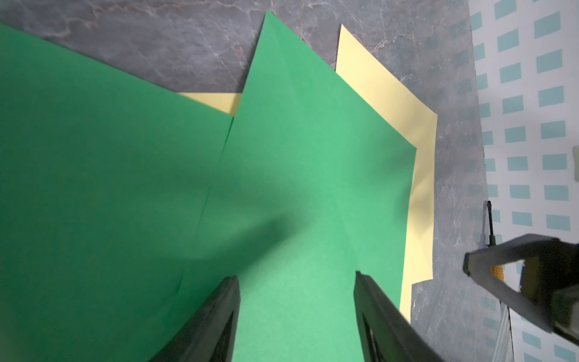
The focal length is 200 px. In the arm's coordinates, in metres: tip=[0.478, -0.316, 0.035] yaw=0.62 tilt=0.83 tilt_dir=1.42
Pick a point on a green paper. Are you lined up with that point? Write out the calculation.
Green paper: at (316, 166)
Going straight down, the gripper lands at: (273, 278)
Offset right in the image ≈ 0.031 m
Offset up in the image ≈ 0.059 m
Image right, in the arm's axes = (cos(yaw), sin(yaw)) = (cos(0.62), sin(0.62)) = (0.814, 0.581)
Image up, in the arm's axes = (-sin(yaw), cos(yaw)) = (-0.581, 0.814)
Move = offset right · image right + offset up · image up = 0.031 · (0.814, 0.581) + 0.059 · (-0.581, 0.814) = (-0.009, 0.066) m
Goal = tip + move = (0.478, -0.316) + (-0.009, 0.066) = (0.469, -0.250) m
Length of the move = √((-0.009)² + 0.066²) = 0.067 m
Lined up (within 0.02 m)? 0.067 ≥ 0.02, so no
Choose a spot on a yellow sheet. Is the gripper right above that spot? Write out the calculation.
Yellow sheet: at (393, 101)
Going straight down, the gripper lands at: (273, 278)
Offset right in the image ≈ 0.132 m
Offset up in the image ≈ 0.126 m
Image right, in the arm's axes = (cos(yaw), sin(yaw)) = (cos(0.62), sin(0.62)) = (0.814, 0.581)
Image up, in the arm's axes = (-sin(yaw), cos(yaw)) = (-0.581, 0.814)
Move = offset right · image right + offset up · image up = 0.132 · (0.814, 0.581) + 0.126 · (-0.581, 0.814) = (0.034, 0.179) m
Goal = tip + move = (0.478, -0.316) + (0.034, 0.179) = (0.512, -0.137) m
Length of the move = √(0.034² + 0.179²) = 0.182 m
Lined up (within 0.02 m)? 0.182 ≥ 0.02, so no
